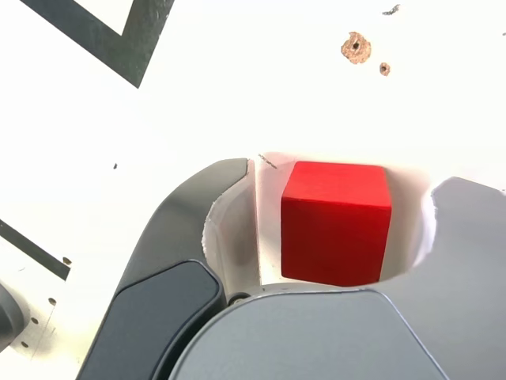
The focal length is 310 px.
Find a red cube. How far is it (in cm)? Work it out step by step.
Location: (336, 205)
Opposite edges: (281, 221), (388, 227)
Apparent span = sqrt((388 - 281)**2 + (227 - 221)**2) = 107 px
Actual span ~ 3.9 cm
Depth = focal length * actual span / apparent span = 310 * 3.9 / 107 = 11.3 cm
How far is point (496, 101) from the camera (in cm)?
12.0
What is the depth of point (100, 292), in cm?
25.2
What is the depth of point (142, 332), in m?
0.06
